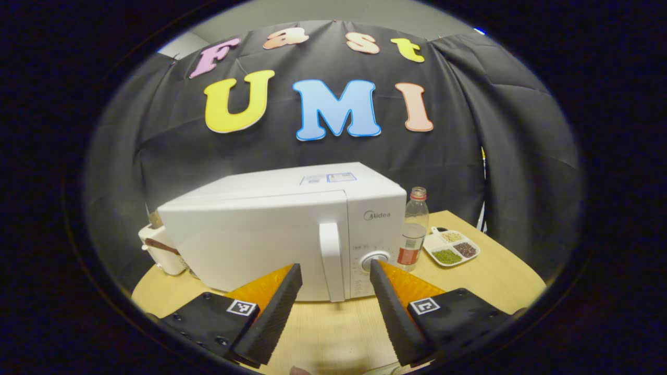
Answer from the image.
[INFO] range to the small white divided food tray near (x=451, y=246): 36.0 cm
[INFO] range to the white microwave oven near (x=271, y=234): 19.2 cm
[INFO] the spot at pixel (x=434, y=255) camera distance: 34.8 cm
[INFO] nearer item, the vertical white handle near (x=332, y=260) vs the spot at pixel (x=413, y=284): the spot at pixel (x=413, y=284)
